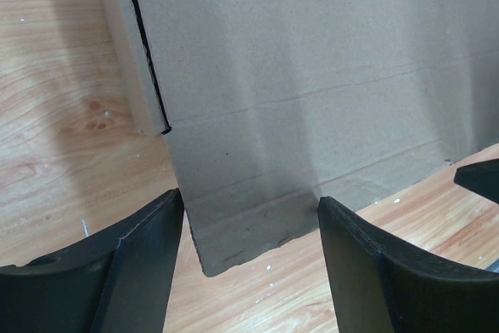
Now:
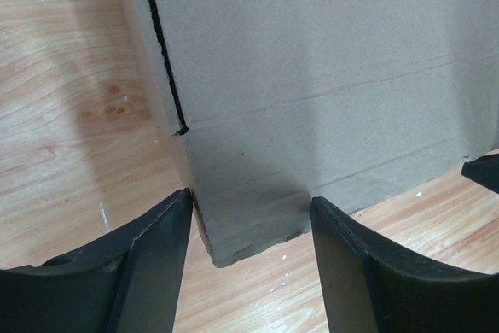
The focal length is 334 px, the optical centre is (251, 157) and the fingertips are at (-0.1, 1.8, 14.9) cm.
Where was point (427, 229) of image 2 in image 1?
[407, 234]
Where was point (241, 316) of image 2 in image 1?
[228, 329]
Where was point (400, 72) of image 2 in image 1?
[374, 77]
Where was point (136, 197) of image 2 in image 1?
[119, 212]
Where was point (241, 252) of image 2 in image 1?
[232, 259]
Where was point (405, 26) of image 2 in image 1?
[377, 34]
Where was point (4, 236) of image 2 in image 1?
out of view
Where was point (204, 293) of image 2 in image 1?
[189, 307]
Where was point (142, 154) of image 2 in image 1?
[124, 169]
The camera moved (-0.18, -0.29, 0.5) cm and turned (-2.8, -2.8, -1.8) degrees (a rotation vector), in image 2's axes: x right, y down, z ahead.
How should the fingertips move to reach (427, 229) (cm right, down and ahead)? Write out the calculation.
Same point in image 1: (407, 234)
Lens distortion: small
With the camera's turn undone = (407, 234) rotated by (2.8, 2.8, 1.8) degrees = (423, 224)
Parallax in y = 224 - 229 = -5 px, too small to triangulate
Depth ~ 29.6 cm
Right of the camera ~ 15.8 cm
Down from the camera ~ 6.4 cm
From the fingertips = (right, down, depth) - fingertips = (15.8, 6.4, 29.6) - (-0.1, 1.8, 14.9) = (15.9, 4.6, 14.7) cm
Between the fingers? no
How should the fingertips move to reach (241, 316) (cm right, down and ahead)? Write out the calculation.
Same point in image 1: (228, 329)
Lens distortion: small
With the camera's turn undone = (228, 329) rotated by (2.8, 2.8, 1.8) degrees = (240, 308)
Parallax in y = 308 - 316 = -8 px, too small to triangulate
Depth ~ 23.4 cm
Right of the camera = (x - centre x) * depth / focal length = (241 - 251) * 23.4 / 334 = -0.7 cm
Down from the camera = (y - centre y) * depth / focal length = (316 - 157) * 23.4 / 334 = 11.1 cm
From the fingertips = (right, down, depth) - fingertips = (-0.7, 11.1, 23.4) - (-0.1, 1.8, 14.9) = (-0.6, 9.3, 8.5) cm
Between the fingers? no
